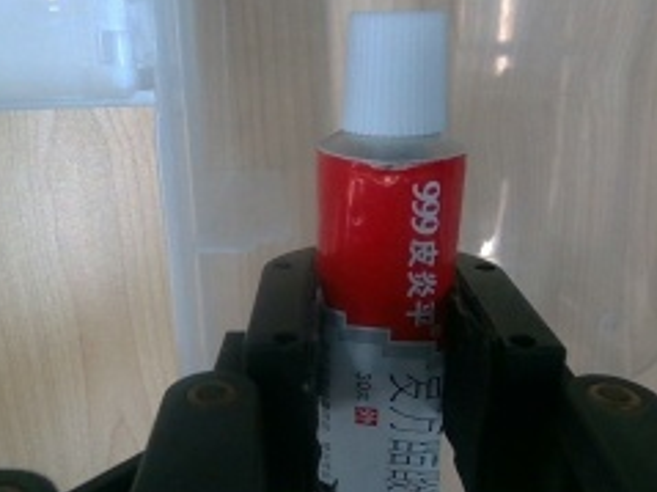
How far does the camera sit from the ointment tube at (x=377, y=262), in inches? 3.4 in
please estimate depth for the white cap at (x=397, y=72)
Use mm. 83 mm
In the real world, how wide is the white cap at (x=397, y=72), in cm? 1.4 cm
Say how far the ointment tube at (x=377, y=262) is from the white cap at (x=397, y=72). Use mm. 27 mm
